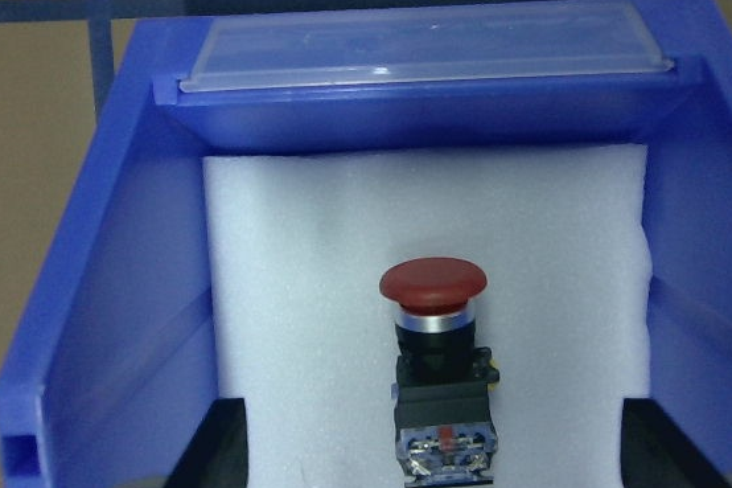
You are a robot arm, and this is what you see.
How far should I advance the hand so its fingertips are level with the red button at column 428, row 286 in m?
0.050 meters.
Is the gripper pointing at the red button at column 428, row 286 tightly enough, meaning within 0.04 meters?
Yes.
